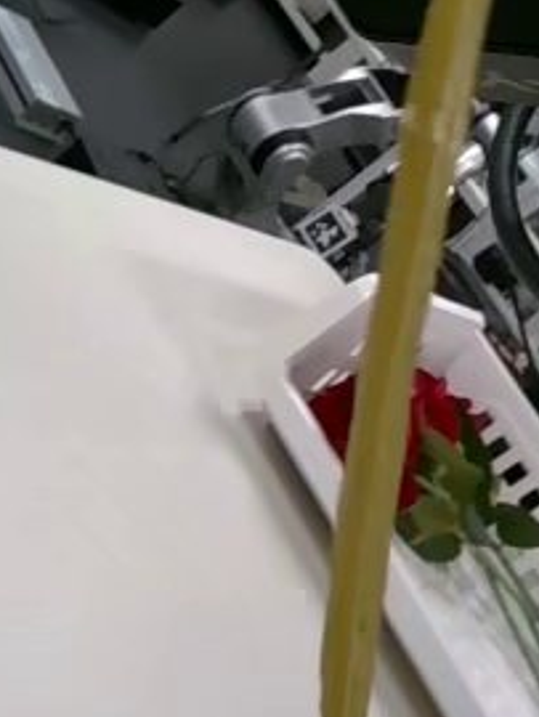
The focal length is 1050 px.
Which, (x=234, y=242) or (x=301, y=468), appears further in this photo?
(x=234, y=242)

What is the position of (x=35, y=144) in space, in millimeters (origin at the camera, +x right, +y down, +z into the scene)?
(-583, -539, 2612)

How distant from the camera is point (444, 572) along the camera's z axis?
766 millimetres

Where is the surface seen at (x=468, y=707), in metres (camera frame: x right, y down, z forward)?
(0.112, 0.194, 0.596)

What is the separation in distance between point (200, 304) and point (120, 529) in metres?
0.27

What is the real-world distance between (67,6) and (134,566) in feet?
10.86

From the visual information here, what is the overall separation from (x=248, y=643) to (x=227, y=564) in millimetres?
45

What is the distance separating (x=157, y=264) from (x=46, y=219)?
0.11m

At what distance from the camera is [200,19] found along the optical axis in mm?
4961

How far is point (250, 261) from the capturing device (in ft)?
2.91

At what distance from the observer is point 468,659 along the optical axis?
2.349 ft

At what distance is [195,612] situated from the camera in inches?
19.94

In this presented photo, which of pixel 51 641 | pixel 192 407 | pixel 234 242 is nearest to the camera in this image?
pixel 51 641

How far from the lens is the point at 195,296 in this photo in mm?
743

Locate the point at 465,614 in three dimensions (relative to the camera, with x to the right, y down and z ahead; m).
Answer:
(0.140, 0.181, 0.755)

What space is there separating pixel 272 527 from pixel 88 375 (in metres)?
0.14

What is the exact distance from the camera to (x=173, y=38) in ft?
14.23

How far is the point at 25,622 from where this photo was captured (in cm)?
41.3

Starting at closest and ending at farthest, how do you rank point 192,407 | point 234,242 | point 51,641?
point 51,641, point 192,407, point 234,242

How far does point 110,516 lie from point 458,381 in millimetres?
441

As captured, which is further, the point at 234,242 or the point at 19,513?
the point at 234,242

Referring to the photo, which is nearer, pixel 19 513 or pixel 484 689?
pixel 19 513

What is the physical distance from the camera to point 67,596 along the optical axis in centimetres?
44.0
